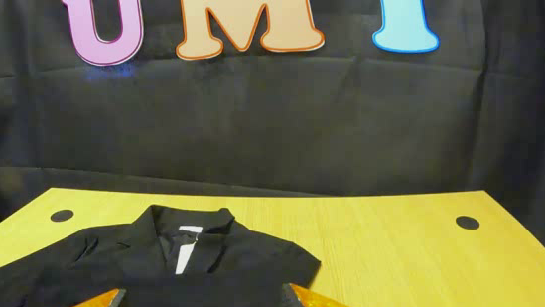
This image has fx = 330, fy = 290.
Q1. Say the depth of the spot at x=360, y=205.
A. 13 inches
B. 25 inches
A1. B

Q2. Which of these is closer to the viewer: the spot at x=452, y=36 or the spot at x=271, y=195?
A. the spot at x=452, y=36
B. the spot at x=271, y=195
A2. A

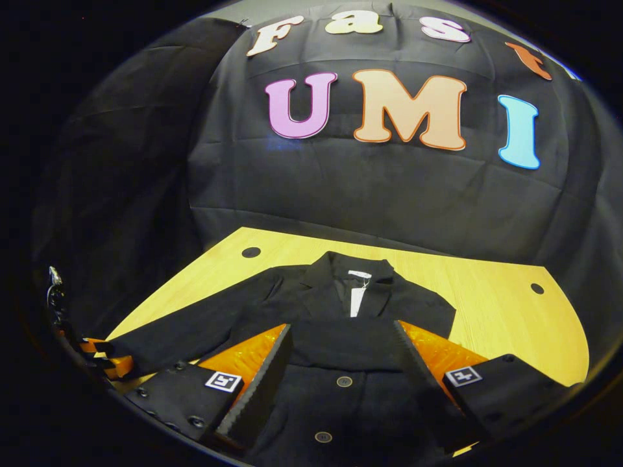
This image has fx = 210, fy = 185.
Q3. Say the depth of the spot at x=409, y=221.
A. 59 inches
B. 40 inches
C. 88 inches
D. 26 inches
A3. D

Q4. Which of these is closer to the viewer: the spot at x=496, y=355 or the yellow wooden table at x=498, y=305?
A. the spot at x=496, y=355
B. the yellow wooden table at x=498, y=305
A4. A

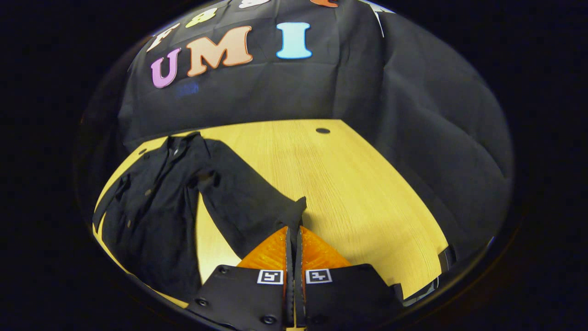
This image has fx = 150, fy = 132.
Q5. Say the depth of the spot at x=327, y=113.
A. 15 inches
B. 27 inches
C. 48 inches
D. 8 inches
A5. B

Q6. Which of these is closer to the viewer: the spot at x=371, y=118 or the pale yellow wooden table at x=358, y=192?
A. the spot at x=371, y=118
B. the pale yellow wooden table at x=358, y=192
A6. B

